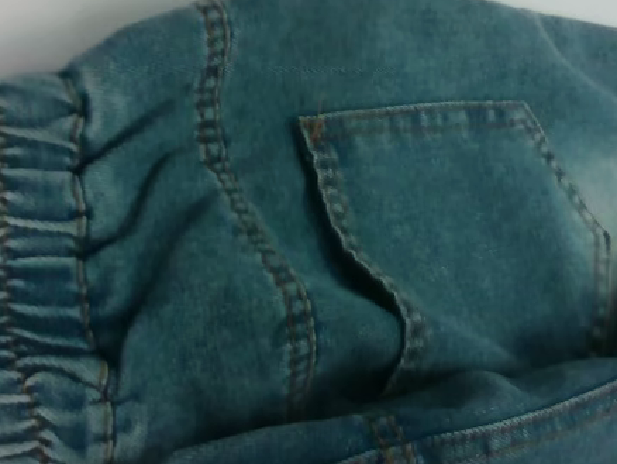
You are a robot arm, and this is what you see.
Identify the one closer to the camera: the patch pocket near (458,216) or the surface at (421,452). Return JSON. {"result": "surface at (421,452)"}
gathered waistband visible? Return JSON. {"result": true}
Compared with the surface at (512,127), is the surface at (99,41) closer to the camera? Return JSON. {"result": true}
